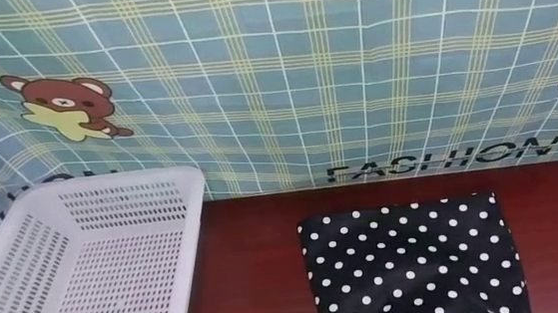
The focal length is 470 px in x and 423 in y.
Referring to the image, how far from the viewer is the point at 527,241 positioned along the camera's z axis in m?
0.580

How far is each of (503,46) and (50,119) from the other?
20.42 inches

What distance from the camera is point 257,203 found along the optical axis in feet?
2.433

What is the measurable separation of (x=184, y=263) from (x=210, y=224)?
0.173 m

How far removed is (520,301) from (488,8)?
0.364 meters

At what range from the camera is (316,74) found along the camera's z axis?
488 millimetres

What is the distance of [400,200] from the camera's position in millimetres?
679

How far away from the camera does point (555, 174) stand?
666 mm

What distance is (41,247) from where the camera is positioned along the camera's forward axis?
2.296ft

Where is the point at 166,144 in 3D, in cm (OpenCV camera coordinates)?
(-14.1, -1.5, 62.9)

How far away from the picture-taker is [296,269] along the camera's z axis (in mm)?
618

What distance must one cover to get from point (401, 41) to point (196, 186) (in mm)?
350

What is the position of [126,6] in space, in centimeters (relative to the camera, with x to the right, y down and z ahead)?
(-12.6, -13.8, 43.4)

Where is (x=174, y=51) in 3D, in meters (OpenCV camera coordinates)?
(-0.097, -0.108, 0.477)

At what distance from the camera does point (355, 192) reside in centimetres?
71.6

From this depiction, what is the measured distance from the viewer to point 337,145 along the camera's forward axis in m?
0.594

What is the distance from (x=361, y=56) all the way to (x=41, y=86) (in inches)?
13.09
